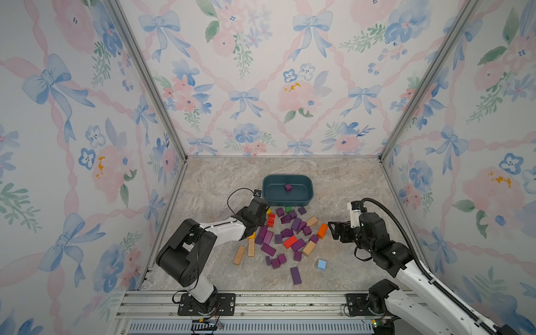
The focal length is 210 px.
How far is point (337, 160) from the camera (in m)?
1.223
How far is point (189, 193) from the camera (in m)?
1.071
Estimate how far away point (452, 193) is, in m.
0.791
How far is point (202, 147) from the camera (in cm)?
121.9
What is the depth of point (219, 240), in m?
0.504
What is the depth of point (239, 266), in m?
0.845
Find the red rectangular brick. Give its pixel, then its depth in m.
(288, 243), 0.899 m
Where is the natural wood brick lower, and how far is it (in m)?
(309, 247), 0.874 m
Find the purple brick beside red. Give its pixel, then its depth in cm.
(296, 246), 89.5 cm
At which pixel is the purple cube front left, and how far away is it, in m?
(275, 263), 0.839 m
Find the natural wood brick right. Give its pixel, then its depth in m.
(313, 220), 0.963 m
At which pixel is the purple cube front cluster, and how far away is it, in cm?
(282, 258), 84.3 cm
